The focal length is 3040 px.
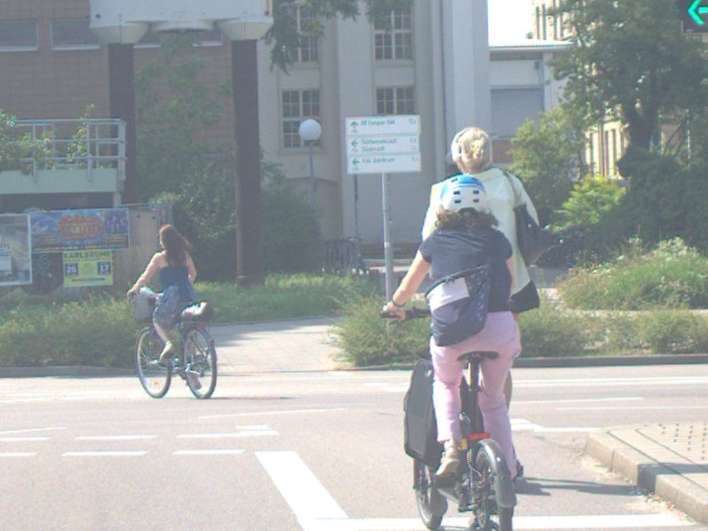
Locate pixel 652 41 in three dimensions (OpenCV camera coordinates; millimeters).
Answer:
(7574, -5654, 77870)

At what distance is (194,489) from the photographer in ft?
54.2

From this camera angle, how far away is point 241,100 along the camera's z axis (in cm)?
6789

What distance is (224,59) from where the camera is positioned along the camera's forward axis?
67755 millimetres

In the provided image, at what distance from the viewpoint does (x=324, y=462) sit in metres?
18.1

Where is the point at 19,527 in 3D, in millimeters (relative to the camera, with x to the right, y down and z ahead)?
(-1612, 1257, 14615)

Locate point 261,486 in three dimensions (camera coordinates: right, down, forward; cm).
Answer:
(-51, 121, 1681)

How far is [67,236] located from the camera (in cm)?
5173

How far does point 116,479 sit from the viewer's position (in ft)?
56.9

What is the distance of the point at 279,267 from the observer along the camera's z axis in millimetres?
59172

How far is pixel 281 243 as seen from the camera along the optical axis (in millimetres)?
59202

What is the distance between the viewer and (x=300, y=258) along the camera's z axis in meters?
65.3
